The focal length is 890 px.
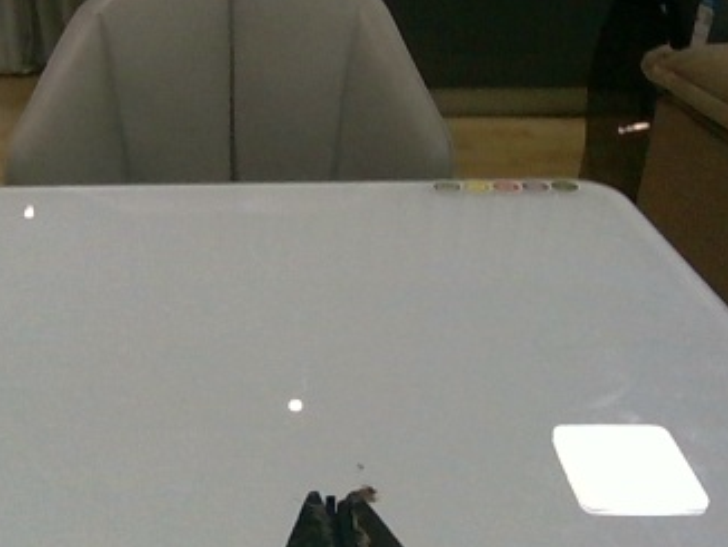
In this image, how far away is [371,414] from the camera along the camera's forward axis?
1.844 feet

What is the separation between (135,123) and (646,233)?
0.535 m

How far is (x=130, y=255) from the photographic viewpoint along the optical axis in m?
0.730

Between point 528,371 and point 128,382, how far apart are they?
0.876 ft

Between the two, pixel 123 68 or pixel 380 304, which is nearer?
pixel 380 304

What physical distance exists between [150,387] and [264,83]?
0.513 m

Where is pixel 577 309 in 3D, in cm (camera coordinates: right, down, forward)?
(15.7, 2.8, 69.7)

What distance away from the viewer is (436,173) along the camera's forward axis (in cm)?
97.7

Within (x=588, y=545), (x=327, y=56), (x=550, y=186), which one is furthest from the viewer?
(x=327, y=56)

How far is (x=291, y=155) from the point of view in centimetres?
100.8

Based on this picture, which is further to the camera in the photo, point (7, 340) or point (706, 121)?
point (706, 121)

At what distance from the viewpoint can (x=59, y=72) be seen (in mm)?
934

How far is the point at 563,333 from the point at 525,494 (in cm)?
18.2

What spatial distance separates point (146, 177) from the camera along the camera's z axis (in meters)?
0.980

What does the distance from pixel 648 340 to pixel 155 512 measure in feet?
1.237

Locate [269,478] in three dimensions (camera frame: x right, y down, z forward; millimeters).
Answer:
(-54, 117, 500)

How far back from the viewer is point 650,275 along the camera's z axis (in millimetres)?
749

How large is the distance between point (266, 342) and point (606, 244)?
1.068ft

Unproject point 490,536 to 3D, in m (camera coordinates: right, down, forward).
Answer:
(0.065, 0.138, 0.474)

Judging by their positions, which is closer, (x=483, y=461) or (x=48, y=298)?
(x=483, y=461)

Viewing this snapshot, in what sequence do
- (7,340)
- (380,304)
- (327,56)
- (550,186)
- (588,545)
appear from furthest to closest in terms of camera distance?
(327,56) → (550,186) → (380,304) → (7,340) → (588,545)

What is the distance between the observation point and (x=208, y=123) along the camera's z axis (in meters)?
0.986

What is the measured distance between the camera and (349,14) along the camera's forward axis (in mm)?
1019
